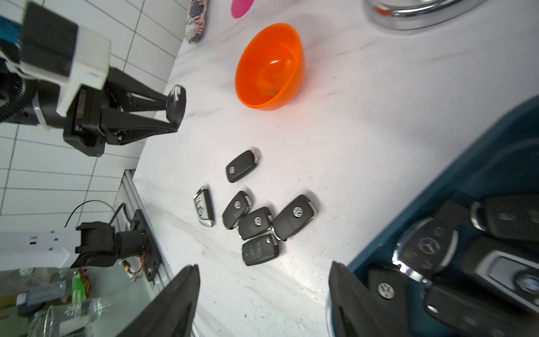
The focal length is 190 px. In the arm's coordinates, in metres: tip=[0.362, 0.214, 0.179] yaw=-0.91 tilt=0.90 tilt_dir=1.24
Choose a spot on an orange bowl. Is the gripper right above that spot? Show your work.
Orange bowl: pixel (270, 73)
Going straight down, the gripper lands at: (340, 244)
Gap right in the image ≈ -0.080 m
Gap up in the image ≈ 0.243 m
Image right, in the arm's axes = (cos(yaw), sin(yaw)) = (cos(-0.91), sin(-0.91)) = (0.614, -0.790)
Image up, in the arm's axes = (-sin(yaw), cos(yaw)) = (0.790, 0.614)
Move = gap right · image right + gap up · image up = -0.080 · (0.614, -0.790) + 0.243 · (0.790, 0.614) = (0.143, 0.212) m
Goal = tip + move = (0.362, 0.214) + (0.143, 0.212) = (0.505, 0.426) m
Distance to move = √(0.143² + 0.212²) = 0.256 m
Lined up (within 0.02 m)? 0.256 ≥ 0.02, so no
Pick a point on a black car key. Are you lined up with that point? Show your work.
Black car key: pixel (259, 249)
Going straight down, the gripper lands at: (340, 244)
Gap right in the image ≈ -0.112 m
Gap up in the image ≈ -0.013 m
Image right, in the arm's axes = (cos(yaw), sin(yaw)) = (cos(-0.91), sin(-0.91)) = (0.614, -0.790)
Image up, in the arm's axes = (-sin(yaw), cos(yaw)) = (0.790, 0.614)
Move = gap right · image right + gap up · image up = -0.112 · (0.614, -0.790) + (-0.013) · (0.790, 0.614) = (-0.079, 0.080) m
Goal = tip + move = (0.362, 0.214) + (-0.079, 0.080) = (0.283, 0.294) m
Distance to move = √((-0.079)² + 0.080²) = 0.112 m
Lined up (within 0.02 m)? 0.112 ≥ 0.02, so no
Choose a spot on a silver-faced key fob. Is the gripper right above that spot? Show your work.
Silver-faced key fob: pixel (203, 200)
Going straight down, the gripper lands at: (340, 244)
Gap right in the image ≈ -0.253 m
Gap up in the image ≈ 0.060 m
Image right, in the arm's axes = (cos(yaw), sin(yaw)) = (cos(-0.91), sin(-0.91)) = (0.614, -0.790)
Image up, in the arm's axes = (-sin(yaw), cos(yaw)) = (0.790, 0.614)
Move = gap right · image right + gap up · image up = -0.253 · (0.614, -0.790) + 0.060 · (0.790, 0.614) = (-0.108, 0.237) m
Goal = tip + move = (0.362, 0.214) + (-0.108, 0.237) = (0.254, 0.451) m
Distance to move = √((-0.108)² + 0.237²) = 0.260 m
Lined up (within 0.02 m)? 0.260 ≥ 0.02, so no
